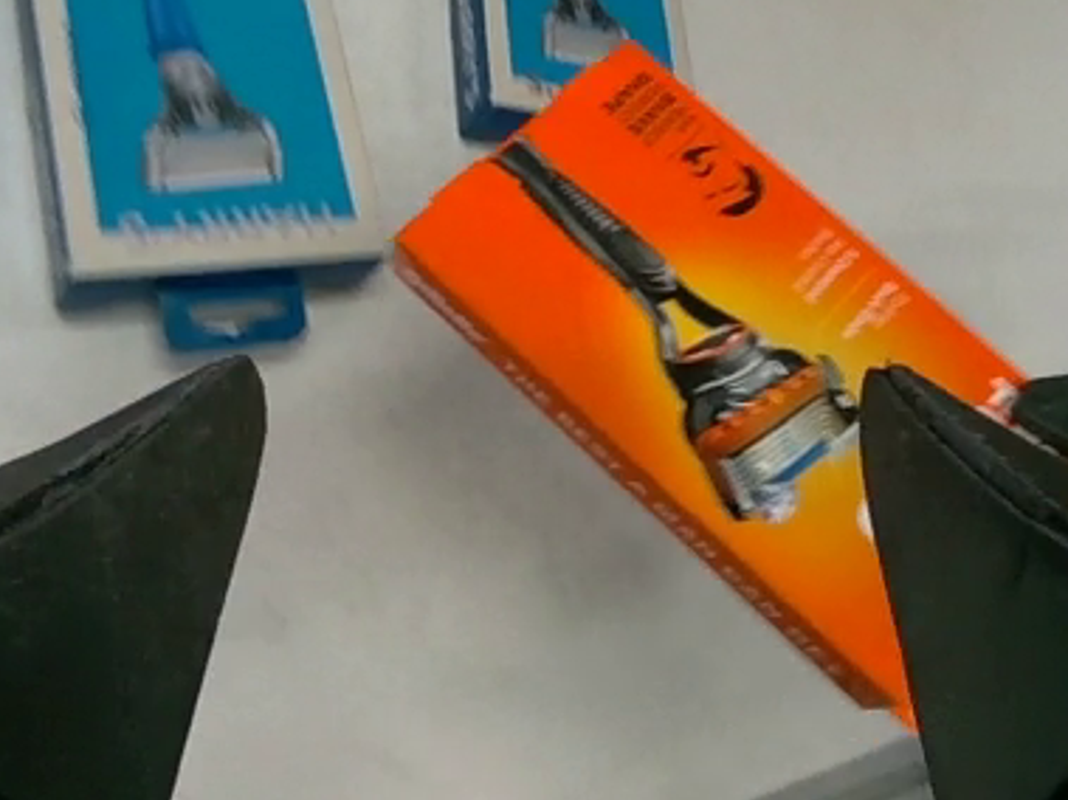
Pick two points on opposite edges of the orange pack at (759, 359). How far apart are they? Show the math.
Actual size ≈ 9.3 cm
Edge pixels: (634, 495), (866, 245)
Apparent size = √((866 − 634)² + (495 − 245)²) = 341 px
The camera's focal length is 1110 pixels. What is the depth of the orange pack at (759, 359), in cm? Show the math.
Depth = focal length × actual size / apparent size = 1110 × 9.3 / 341 = 30.3 cm
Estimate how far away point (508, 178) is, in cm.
28.9
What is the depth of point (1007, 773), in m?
0.10
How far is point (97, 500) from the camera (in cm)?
10.1
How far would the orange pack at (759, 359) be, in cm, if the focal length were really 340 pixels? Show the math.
Depth = focal length × actual size / apparent size = 340 × 9.3 / 341 = 9.3 cm
